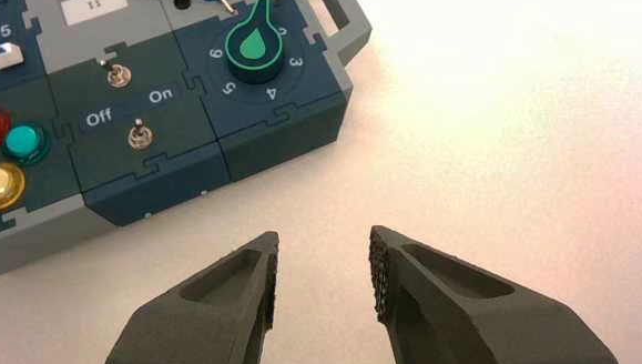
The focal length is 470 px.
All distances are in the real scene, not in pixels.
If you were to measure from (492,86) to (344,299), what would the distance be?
0.828 feet

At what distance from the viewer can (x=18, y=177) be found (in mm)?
319

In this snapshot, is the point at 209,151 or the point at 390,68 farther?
the point at 390,68

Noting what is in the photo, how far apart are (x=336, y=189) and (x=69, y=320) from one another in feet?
0.81

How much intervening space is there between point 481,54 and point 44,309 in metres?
0.46

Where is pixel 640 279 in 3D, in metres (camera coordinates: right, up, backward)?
(0.275, -0.084, -0.423)

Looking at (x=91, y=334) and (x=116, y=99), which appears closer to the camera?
(x=116, y=99)

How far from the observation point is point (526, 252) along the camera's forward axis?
0.42m

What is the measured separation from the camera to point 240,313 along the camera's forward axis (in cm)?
8.3

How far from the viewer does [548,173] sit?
1.460 ft

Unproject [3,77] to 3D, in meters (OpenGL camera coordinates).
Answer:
(-0.241, 0.080, -0.341)

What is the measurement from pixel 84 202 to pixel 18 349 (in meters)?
0.15

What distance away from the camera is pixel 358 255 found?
1.347 feet

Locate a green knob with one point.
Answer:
(255, 47)

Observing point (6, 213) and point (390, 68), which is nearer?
point (6, 213)

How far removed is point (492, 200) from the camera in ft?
1.42

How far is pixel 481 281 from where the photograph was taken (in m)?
0.10

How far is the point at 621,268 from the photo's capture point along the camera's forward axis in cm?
42.4
